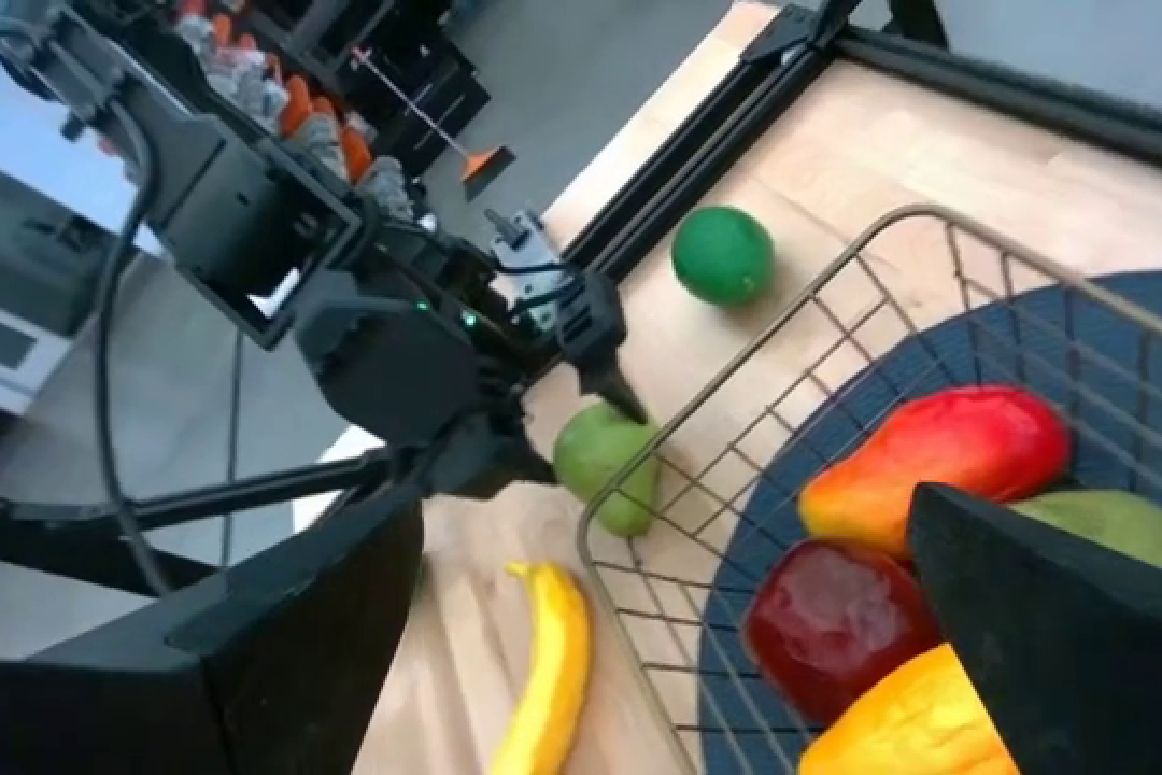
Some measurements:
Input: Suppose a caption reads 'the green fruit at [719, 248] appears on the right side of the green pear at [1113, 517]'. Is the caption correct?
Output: no
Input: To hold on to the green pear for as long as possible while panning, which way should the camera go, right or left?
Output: right
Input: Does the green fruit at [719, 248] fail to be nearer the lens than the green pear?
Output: yes
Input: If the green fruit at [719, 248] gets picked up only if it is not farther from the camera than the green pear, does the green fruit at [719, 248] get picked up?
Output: no
